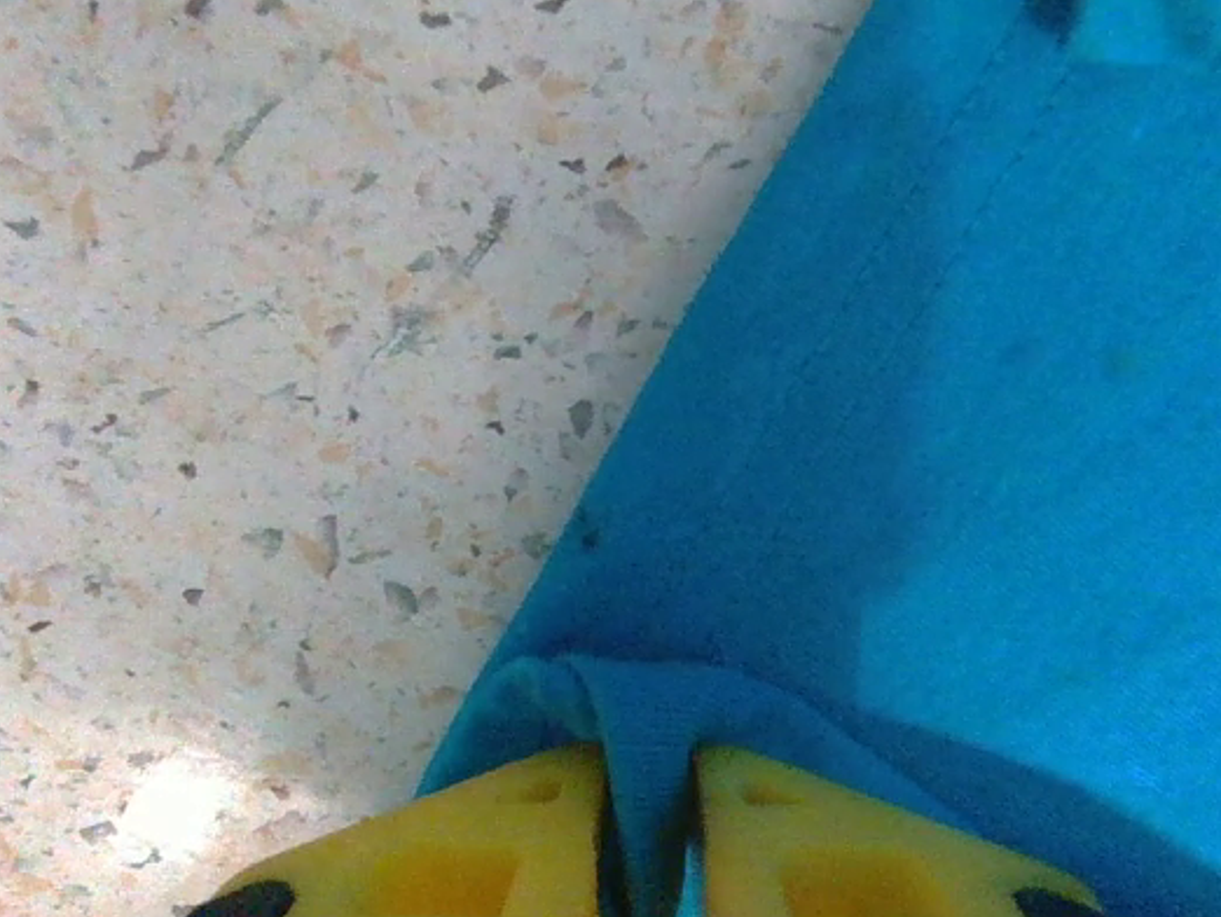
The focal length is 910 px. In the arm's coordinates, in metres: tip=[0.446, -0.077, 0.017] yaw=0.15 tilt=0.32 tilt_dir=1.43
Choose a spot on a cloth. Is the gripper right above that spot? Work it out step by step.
Cloth: at (981, 513)
Going straight down, the gripper lands at: (648, 794)
Error right in the picture ≈ 0.032 m
Error up in the picture ≈ 0.030 m
Picture right, in the arm's axes = (cos(yaw), sin(yaw)) = (cos(0.15), sin(0.15)) = (0.989, 0.149)
Picture up, in the arm's axes = (-sin(yaw), cos(yaw)) = (-0.149, 0.989)
Move = error right × picture right + error up × picture up = 0.032 × (0.989, 0.149) + 0.030 × (-0.149, 0.989) = (0.027, 0.034) m
Goal = tip + move = (0.446, -0.077) + (0.027, 0.034) = (0.473, -0.043) m
Length of the move = √(0.027² + 0.034²) = 0.043 m
Lined up (within 0.02 m)? 0.043 ≥ 0.02, so no
